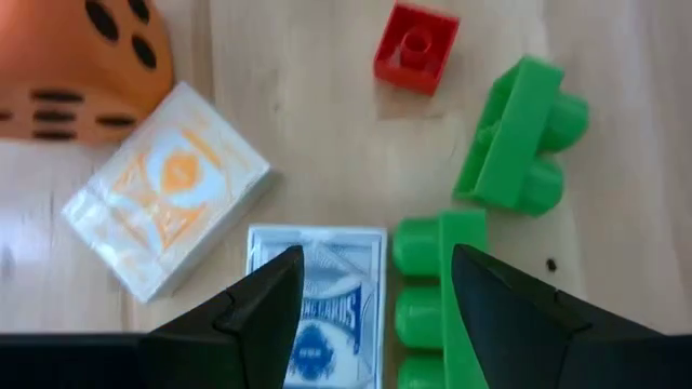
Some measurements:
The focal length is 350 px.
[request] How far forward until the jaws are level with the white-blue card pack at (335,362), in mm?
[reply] About 24 mm.
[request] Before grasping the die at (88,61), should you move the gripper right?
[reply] No.
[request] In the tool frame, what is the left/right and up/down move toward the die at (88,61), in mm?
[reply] 109 mm to the left; 59 mm up.
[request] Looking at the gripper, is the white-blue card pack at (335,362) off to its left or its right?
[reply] Left.
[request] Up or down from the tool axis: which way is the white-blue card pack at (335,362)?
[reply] Down.
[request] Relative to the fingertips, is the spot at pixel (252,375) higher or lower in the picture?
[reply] Lower.
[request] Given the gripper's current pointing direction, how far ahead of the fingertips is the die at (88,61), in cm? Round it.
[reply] About 4 cm.
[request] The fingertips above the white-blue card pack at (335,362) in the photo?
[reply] Yes.
